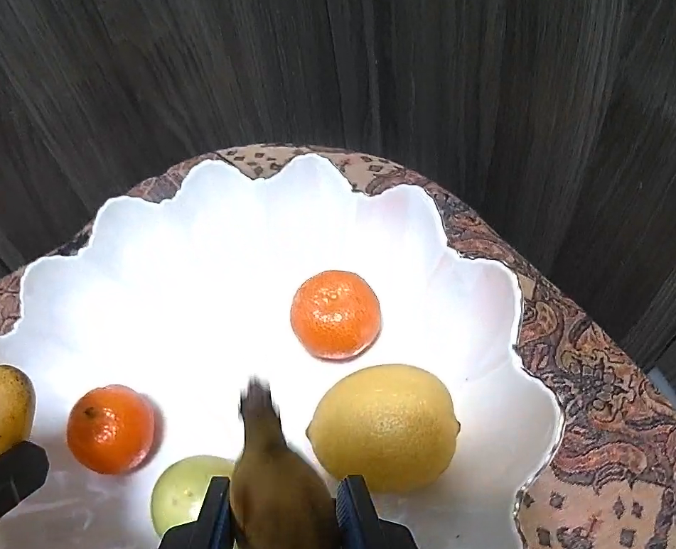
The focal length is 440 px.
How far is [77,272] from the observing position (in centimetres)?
23.0

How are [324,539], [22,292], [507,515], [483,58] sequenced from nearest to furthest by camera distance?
[324,539], [507,515], [22,292], [483,58]

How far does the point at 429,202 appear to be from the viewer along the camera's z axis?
209 mm

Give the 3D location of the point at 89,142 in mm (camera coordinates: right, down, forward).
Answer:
(-219, -134, 347)

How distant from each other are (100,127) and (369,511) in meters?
0.39

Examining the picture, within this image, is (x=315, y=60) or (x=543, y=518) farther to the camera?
(x=315, y=60)

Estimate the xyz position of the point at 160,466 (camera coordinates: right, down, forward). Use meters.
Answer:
(-0.092, 0.097, 0.197)

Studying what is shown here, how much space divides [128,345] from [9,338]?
74 millimetres

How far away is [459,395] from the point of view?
0.610ft

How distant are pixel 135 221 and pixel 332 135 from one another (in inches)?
11.92

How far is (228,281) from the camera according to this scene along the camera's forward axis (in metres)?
0.26

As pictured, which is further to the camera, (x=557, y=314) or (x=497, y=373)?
(x=557, y=314)

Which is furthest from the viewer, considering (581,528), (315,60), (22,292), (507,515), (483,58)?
(315,60)

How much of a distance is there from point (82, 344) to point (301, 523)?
7.69 inches

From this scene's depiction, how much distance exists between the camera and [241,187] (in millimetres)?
250

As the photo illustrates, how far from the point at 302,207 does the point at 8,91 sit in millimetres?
279

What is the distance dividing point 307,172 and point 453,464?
16.6cm

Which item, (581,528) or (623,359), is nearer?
(581,528)

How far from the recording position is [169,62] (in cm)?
34.3

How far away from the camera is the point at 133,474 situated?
0.19 meters

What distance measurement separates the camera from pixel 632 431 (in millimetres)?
194

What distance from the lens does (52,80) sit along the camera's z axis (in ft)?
0.95

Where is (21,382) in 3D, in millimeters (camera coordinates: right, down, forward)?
(-116, 34, 128)
